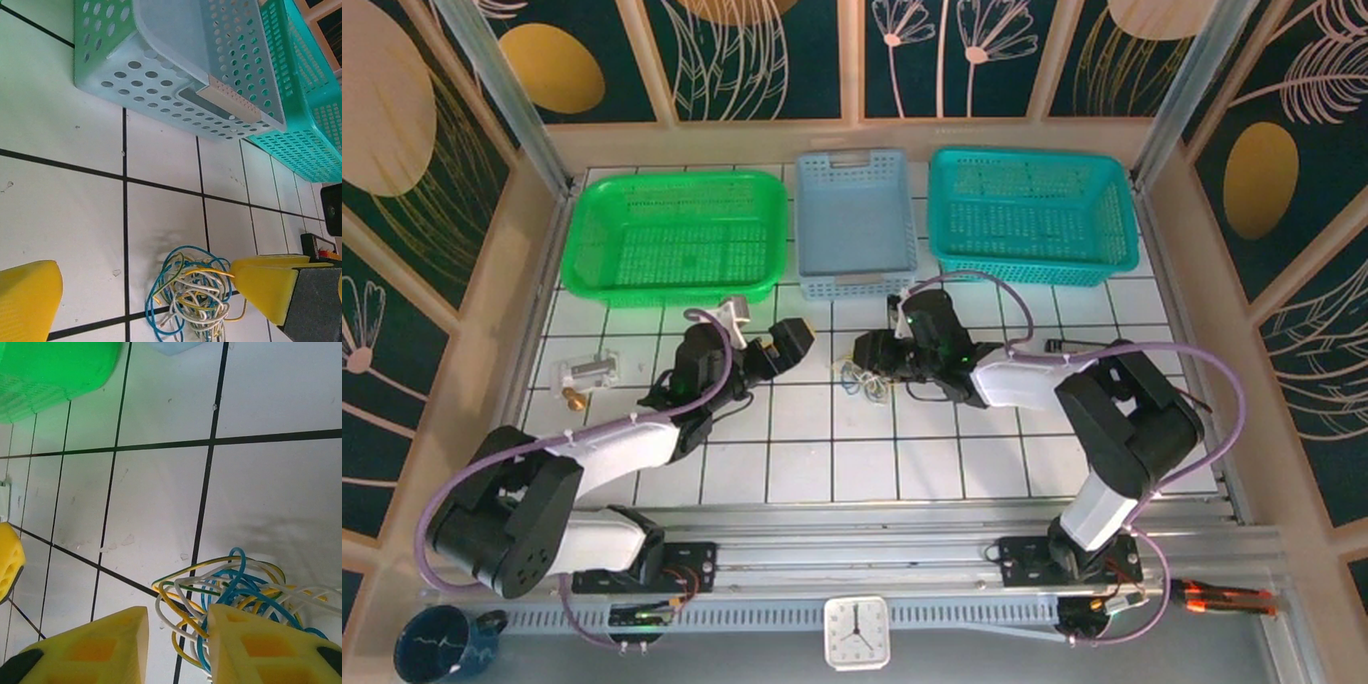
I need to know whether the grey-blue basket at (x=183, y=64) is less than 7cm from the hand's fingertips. no
